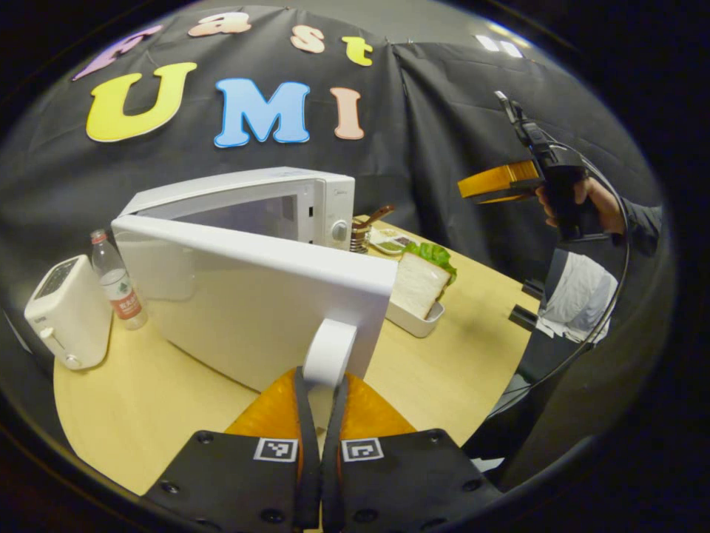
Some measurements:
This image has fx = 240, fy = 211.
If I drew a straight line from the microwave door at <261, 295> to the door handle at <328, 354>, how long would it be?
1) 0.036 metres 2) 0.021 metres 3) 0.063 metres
3
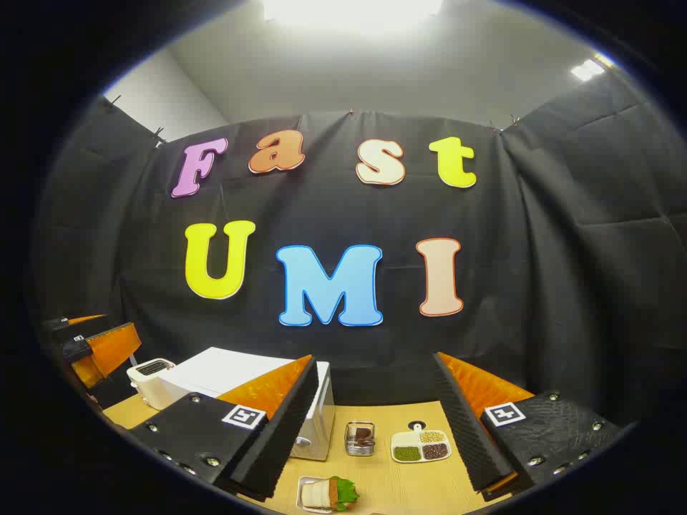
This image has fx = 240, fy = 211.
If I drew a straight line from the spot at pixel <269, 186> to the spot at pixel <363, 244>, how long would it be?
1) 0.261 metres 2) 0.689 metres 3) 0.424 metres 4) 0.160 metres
3
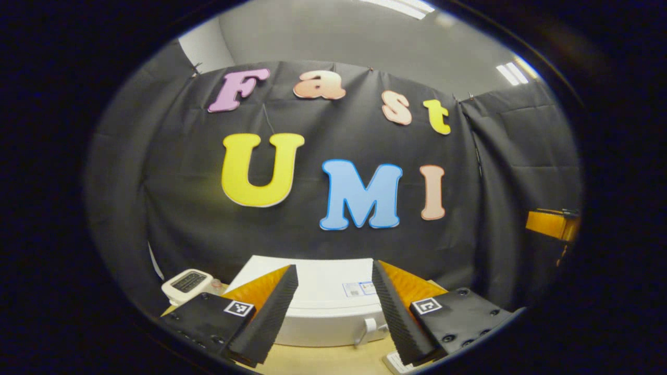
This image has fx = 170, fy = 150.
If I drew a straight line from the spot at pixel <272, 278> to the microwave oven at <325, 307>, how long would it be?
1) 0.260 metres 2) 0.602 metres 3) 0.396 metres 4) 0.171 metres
1
